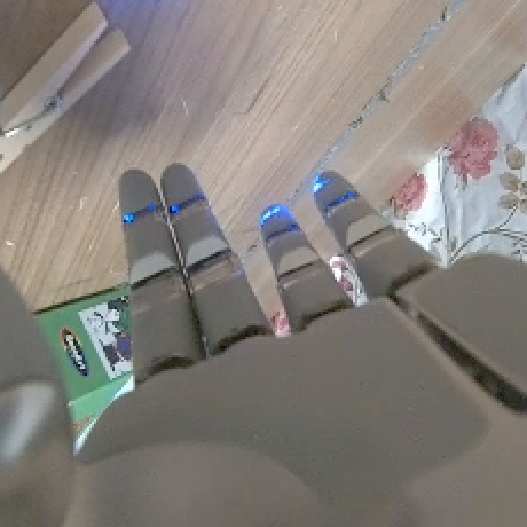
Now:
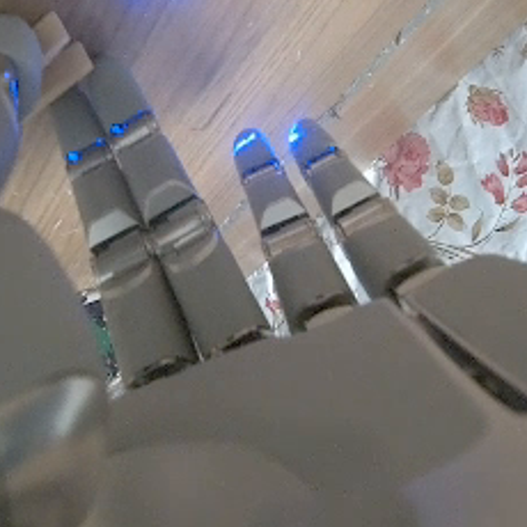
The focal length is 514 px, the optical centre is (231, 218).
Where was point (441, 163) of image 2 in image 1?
[510, 148]
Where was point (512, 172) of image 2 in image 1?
out of view
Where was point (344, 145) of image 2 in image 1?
[401, 131]
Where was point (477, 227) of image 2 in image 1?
out of view
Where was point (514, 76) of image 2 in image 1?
out of view
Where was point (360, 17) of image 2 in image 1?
out of view
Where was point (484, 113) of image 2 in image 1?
out of view
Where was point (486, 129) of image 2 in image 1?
out of view
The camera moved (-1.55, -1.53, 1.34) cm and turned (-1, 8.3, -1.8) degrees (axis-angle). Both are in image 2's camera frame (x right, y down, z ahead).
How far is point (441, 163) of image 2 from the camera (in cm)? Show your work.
In image 1: (510, 148)
Lens distortion: small, but non-square pixels can throw off triangulation
Depth by eye: about 56.6 cm
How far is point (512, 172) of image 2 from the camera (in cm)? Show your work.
In image 1: out of view, so can't triangulate
Depth by eye: about 52.1 cm
